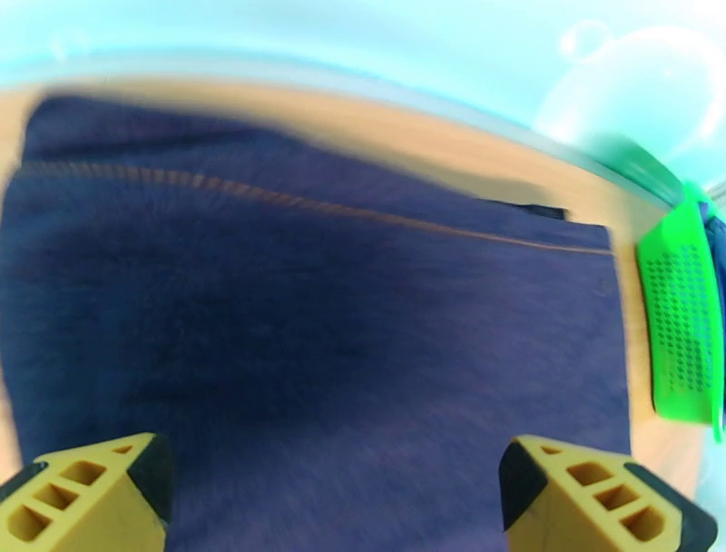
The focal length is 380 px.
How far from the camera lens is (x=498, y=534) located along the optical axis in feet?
0.425

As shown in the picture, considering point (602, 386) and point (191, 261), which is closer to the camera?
point (191, 261)

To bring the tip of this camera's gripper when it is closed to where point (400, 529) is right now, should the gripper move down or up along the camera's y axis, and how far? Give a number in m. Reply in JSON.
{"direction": "down", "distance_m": 0.046}

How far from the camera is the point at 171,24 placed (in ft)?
0.563

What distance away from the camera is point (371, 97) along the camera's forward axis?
214 millimetres

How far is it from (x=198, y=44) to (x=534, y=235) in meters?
0.224

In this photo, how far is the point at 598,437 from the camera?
162 mm

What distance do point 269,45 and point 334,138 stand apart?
86 mm

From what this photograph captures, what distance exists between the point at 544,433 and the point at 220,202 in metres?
0.184

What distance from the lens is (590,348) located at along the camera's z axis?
170mm

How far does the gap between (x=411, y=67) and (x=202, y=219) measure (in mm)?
185

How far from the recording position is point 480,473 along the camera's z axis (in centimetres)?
13.3

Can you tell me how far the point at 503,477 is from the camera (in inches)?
3.48

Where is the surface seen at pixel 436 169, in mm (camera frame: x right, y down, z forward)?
(57, -65, 215)

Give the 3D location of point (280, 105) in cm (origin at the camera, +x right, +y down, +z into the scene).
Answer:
(-3.2, -9.3, 18.7)

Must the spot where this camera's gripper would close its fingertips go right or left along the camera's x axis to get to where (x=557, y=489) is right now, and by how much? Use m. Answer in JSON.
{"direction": "right", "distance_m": 0.044}

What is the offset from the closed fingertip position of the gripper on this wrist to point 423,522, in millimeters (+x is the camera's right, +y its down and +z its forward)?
(29, 45, 31)

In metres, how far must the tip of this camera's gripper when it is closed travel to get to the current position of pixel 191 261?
0.102

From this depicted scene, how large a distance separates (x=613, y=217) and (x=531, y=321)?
24.8 cm

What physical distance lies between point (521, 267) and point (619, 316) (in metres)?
0.099

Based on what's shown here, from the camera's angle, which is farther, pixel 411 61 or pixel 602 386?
pixel 411 61

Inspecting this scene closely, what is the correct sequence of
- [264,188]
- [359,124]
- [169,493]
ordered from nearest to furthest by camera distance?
1. [169,493]
2. [264,188]
3. [359,124]

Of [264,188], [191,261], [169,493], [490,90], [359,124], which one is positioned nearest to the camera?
[169,493]

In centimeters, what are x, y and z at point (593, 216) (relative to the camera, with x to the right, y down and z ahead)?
(22.7, -5.6, 27.9)

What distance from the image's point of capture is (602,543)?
42 millimetres

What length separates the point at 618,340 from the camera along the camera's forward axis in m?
0.183
